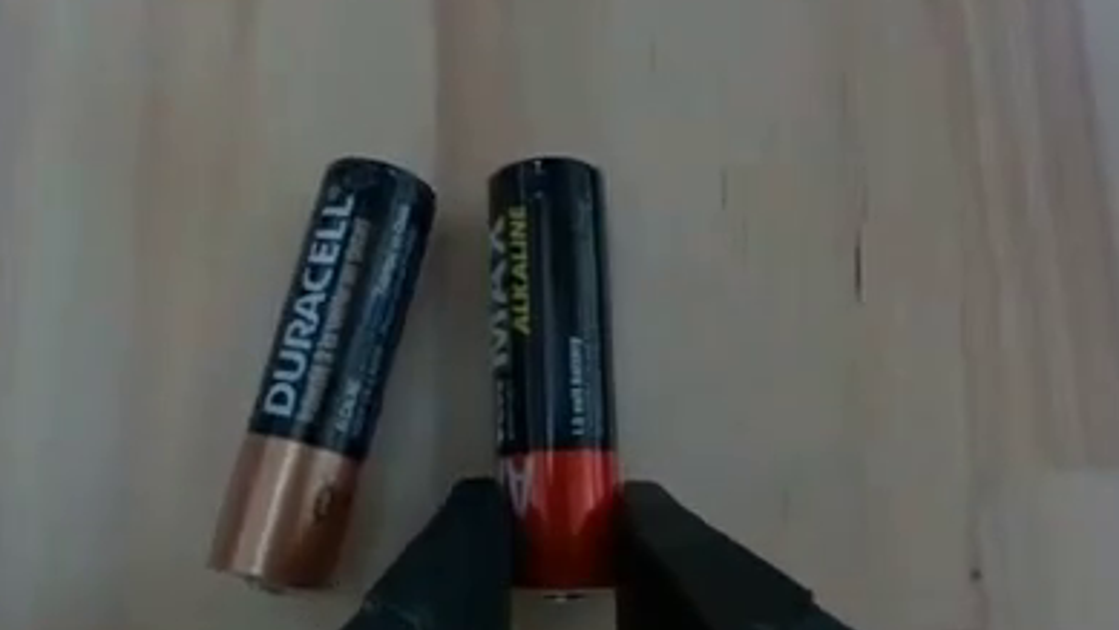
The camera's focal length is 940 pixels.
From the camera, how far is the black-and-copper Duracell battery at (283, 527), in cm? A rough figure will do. It's roughly 10 cm from the lens.
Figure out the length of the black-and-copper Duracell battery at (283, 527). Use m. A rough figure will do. It comes to about 0.05 m.
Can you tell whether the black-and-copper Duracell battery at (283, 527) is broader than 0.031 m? nope
